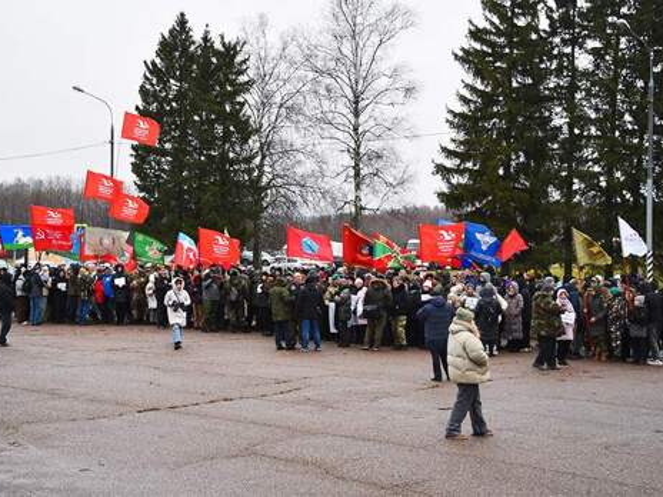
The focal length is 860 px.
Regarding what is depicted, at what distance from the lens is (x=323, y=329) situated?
22.6 meters

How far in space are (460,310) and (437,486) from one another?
2999 millimetres

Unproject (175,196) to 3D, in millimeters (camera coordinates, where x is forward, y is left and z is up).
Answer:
(45595, 8339, 2779)

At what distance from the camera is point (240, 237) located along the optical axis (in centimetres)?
4495

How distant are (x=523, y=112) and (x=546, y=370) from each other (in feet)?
69.8

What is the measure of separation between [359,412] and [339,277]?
11.5 m

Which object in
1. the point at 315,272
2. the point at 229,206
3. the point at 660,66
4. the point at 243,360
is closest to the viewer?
the point at 243,360

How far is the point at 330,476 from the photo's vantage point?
312 inches

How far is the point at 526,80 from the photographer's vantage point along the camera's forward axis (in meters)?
36.7

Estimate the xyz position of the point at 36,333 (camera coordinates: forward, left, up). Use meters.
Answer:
(23.06, 7.99, -2.30)

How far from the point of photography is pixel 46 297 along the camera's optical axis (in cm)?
2670

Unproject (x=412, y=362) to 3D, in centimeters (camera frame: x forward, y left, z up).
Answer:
(1757, -164, -231)

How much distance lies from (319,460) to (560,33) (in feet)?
106

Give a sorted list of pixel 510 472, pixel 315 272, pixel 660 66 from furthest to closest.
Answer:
pixel 660 66, pixel 315 272, pixel 510 472

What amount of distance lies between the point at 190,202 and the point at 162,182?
7.51ft

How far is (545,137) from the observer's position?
1425 inches

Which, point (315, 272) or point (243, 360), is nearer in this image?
point (243, 360)

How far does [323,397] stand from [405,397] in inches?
47.8

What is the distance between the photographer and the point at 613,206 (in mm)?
35182

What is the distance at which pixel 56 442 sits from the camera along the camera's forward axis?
9247 millimetres

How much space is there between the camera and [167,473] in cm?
791

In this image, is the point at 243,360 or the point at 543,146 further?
the point at 543,146

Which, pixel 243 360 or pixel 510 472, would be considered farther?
pixel 243 360
